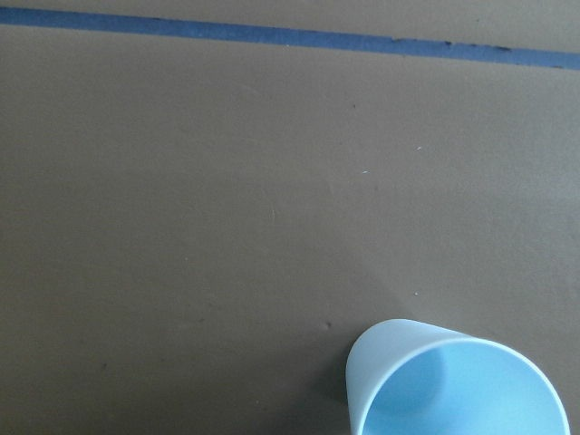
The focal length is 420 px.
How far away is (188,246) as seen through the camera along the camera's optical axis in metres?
0.232

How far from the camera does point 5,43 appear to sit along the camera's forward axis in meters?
0.234

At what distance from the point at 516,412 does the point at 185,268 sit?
172 millimetres

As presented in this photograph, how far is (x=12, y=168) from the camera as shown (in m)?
0.230

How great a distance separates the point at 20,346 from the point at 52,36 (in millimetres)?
171

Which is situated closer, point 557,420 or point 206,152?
point 557,420

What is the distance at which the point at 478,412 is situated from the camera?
0.657 ft

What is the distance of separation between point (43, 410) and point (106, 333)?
0.053 meters

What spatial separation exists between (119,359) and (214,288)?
63mm

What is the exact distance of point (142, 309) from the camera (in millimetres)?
229

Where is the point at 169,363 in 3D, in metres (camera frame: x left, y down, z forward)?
(0.066, 0.078, 0.228)

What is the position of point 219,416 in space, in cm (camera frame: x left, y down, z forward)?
(3.8, 10.6, 22.8)

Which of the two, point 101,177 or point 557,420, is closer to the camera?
point 557,420

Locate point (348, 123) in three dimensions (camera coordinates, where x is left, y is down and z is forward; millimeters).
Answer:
(-33, -54, 238)

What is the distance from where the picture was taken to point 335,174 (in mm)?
236

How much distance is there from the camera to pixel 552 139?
0.241 metres

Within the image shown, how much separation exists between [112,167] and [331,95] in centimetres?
12.8

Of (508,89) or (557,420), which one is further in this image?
(508,89)

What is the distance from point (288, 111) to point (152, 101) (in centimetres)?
7.6

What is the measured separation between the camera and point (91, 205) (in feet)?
0.758

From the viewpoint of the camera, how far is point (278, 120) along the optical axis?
0.237 metres
